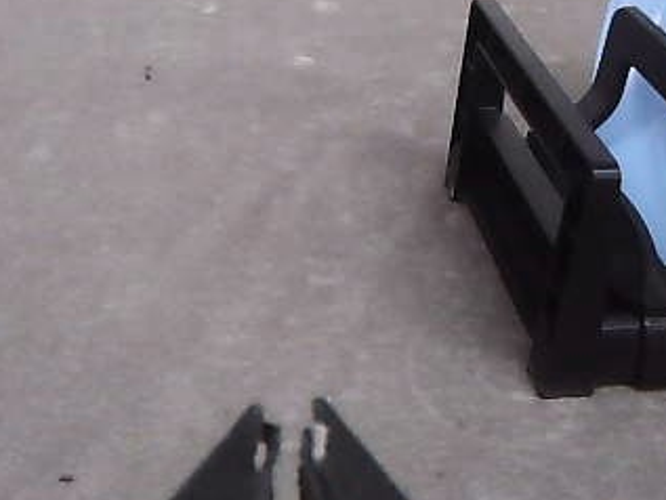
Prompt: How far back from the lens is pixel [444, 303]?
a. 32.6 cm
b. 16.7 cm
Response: a.

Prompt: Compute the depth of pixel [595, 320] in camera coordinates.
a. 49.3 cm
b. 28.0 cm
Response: b.

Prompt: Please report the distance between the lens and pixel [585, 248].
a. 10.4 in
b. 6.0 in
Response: a.

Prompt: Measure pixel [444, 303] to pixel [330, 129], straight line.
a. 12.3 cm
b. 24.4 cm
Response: a.

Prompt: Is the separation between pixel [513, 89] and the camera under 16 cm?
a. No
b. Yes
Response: a.

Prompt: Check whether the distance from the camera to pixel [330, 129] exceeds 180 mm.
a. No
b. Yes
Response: b.

